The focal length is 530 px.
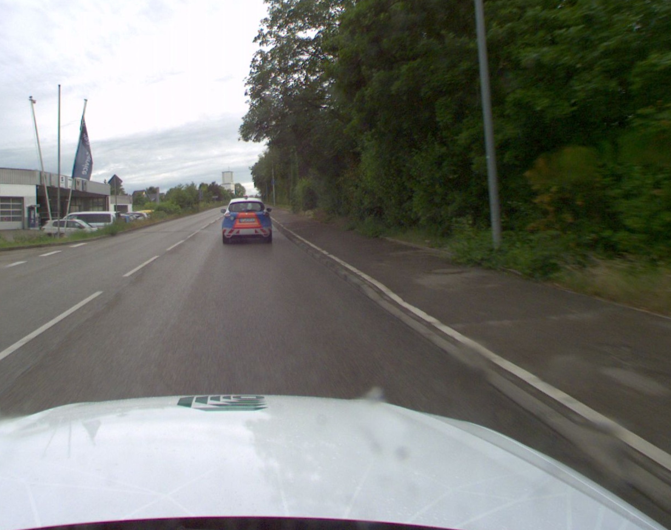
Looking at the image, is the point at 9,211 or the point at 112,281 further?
the point at 9,211

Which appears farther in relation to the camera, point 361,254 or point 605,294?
point 361,254

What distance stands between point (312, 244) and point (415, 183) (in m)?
3.32

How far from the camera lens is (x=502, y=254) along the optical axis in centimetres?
1001

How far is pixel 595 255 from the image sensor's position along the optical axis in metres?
8.77

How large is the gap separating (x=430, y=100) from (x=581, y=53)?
427 centimetres

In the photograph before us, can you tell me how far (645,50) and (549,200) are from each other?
2.85 metres

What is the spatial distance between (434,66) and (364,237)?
266 inches

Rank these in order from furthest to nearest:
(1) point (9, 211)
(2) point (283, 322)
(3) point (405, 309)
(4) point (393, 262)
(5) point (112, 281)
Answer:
(1) point (9, 211), (4) point (393, 262), (5) point (112, 281), (3) point (405, 309), (2) point (283, 322)

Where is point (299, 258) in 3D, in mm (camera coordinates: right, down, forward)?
(-952, -145, 13268)

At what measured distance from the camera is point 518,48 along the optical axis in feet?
34.7

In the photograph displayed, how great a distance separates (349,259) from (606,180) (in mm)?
4817

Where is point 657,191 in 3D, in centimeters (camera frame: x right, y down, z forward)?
(422, -106, 836)

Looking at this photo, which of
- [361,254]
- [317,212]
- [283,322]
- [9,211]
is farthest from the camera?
[9,211]

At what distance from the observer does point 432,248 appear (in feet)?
42.5

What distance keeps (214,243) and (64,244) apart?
575 cm

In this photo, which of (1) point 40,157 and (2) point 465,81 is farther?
(1) point 40,157

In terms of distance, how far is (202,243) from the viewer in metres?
17.4

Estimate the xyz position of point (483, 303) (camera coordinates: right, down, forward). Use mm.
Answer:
(1760, 437, 7432)

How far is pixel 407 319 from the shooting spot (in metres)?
6.86

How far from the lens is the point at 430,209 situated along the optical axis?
45.4 feet

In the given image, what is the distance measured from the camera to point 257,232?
675 inches

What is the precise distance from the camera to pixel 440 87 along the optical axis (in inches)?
461
